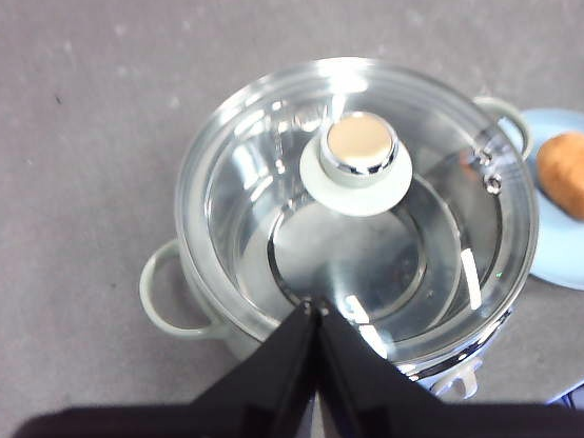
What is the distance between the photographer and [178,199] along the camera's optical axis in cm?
33.1

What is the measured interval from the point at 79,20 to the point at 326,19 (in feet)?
1.024

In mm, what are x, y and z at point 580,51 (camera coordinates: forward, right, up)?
(570, 352, 206)

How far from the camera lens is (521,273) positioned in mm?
289

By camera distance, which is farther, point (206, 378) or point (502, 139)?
point (206, 378)

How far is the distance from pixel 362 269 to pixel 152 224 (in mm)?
218

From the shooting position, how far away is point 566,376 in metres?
0.400

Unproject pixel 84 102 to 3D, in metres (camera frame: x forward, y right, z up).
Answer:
(0.555, -0.234, 0.132)

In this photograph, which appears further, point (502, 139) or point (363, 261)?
point (363, 261)

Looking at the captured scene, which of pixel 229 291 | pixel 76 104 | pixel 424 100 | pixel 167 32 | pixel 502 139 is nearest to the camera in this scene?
pixel 229 291

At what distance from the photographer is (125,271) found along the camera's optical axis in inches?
18.01

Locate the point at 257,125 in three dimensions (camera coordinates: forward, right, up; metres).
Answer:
(0.364, -0.026, 0.071)

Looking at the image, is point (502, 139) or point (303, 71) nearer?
point (502, 139)

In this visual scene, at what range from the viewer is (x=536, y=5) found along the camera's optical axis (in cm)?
61.2

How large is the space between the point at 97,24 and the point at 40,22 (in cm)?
7.3

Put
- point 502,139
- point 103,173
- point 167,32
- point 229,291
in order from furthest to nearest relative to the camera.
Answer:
point 167,32 > point 103,173 > point 502,139 > point 229,291

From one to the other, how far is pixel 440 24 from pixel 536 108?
16.6cm

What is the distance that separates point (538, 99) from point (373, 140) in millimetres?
362

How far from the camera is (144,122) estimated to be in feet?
1.768

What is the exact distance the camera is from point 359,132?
0.917 ft

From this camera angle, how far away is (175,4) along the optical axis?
63.1 centimetres

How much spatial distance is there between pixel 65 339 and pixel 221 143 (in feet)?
0.751

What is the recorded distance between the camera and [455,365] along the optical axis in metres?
0.280
